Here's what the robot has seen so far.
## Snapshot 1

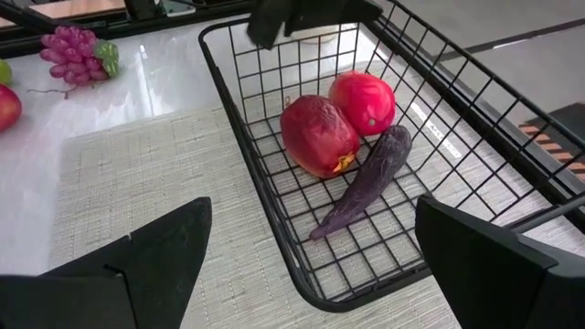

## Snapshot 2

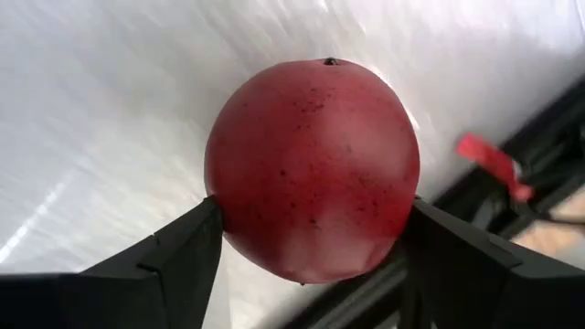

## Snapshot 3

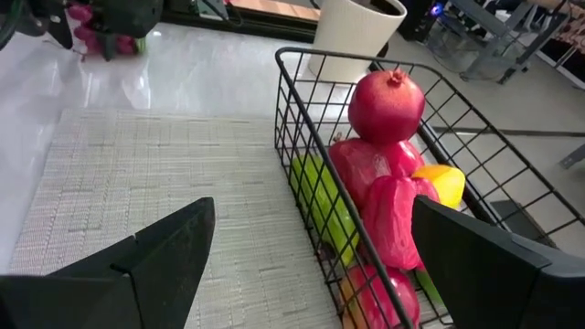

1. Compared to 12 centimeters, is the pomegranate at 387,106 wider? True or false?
False.
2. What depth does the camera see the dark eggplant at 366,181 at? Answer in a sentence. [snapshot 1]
From where the picture was taken, the dark eggplant at 366,181 is about 29.8 centimeters away.
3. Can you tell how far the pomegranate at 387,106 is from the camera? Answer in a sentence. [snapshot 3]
Along the camera's viewing axis, the pomegranate at 387,106 is 29.5 centimeters out.
